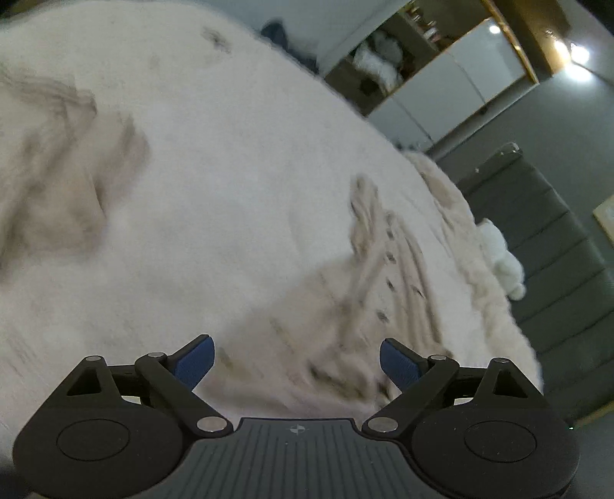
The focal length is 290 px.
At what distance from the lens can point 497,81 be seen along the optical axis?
1478mm

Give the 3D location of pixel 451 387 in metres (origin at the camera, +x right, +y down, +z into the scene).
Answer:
(0.049, 0.038, 0.079)

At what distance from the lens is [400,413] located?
63mm

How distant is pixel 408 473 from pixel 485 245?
1.340 meters

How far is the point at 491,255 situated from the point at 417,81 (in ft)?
4.845

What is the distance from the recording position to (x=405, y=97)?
1778 millimetres

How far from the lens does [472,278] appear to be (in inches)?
34.95

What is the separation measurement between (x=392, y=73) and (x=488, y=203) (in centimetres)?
118.8

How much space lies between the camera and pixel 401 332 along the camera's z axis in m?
0.364

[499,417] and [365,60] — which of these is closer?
[499,417]

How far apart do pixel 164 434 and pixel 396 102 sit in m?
2.329

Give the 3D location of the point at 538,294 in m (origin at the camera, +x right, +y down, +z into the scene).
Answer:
(1.079, 0.110, 0.967)

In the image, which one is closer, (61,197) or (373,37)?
(61,197)

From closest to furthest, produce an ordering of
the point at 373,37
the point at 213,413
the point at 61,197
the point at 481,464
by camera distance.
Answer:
the point at 481,464 < the point at 213,413 < the point at 61,197 < the point at 373,37

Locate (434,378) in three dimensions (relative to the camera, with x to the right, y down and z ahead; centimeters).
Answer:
(4.2, 3.4, 7.9)

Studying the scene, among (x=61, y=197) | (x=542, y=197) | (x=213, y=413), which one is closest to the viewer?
(x=213, y=413)

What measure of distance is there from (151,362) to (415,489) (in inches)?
3.47

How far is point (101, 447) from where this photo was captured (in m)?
0.042

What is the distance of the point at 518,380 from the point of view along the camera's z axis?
6.8cm

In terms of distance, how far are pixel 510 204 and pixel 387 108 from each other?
3.839 ft

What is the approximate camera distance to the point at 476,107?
1683 millimetres

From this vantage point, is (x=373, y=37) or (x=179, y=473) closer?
(x=179, y=473)

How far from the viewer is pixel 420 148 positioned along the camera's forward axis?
202.7cm
